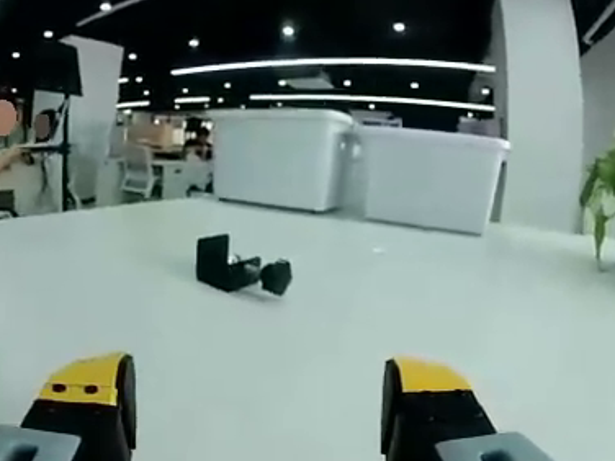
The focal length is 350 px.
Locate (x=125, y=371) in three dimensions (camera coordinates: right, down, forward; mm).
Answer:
(-56, 47, 92)

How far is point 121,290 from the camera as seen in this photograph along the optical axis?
1.057 feet

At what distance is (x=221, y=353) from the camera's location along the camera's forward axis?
0.244 m

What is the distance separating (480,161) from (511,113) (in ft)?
7.059

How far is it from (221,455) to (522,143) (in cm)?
293.6

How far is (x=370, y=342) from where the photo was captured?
0.285 metres

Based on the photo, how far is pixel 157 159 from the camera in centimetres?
353.5

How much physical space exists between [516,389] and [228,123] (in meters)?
0.949

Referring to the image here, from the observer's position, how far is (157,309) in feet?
0.976

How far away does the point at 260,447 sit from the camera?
6.18 inches

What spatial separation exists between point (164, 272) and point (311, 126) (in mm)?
605

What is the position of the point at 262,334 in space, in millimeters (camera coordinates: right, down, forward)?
(-36, 89, 284)

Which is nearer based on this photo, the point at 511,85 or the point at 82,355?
the point at 82,355

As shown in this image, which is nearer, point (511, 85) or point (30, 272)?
point (30, 272)

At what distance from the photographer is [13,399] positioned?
5.10 inches

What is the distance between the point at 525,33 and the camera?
7.028 feet

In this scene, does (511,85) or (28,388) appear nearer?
(28,388)
